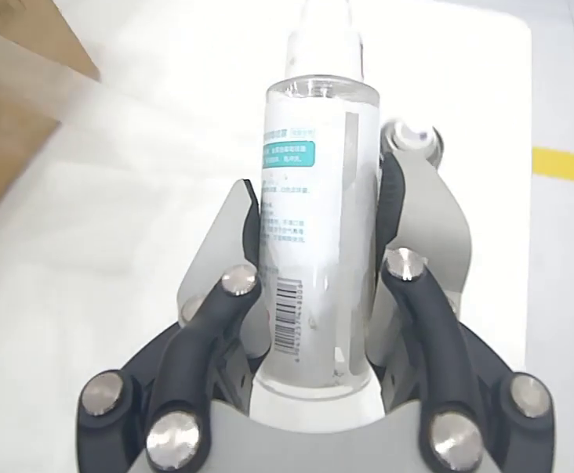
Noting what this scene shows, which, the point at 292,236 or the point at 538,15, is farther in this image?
the point at 538,15

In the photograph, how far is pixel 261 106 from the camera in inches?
14.11

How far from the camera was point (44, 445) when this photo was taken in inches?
10.88

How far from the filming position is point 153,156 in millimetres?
348

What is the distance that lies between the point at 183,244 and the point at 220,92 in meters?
0.156

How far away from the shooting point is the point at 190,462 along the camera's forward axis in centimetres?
6.2

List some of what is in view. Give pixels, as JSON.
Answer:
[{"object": "clear spray bottle", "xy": [321, 112]}]

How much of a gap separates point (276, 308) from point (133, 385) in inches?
1.69

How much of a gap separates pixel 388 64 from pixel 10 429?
41.5 centimetres

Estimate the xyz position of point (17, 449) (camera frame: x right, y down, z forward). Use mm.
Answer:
(-168, 133, 277)

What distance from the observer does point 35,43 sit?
0.302m

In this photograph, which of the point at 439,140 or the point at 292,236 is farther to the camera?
the point at 439,140

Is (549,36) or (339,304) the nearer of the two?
(339,304)

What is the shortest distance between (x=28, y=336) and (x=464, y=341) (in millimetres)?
317

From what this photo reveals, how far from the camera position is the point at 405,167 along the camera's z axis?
0.347 feet

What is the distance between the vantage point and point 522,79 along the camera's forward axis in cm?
34.4

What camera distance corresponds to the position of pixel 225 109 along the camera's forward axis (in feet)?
1.183

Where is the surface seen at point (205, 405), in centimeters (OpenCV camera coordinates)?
(-1.3, 2.8, 7.1)
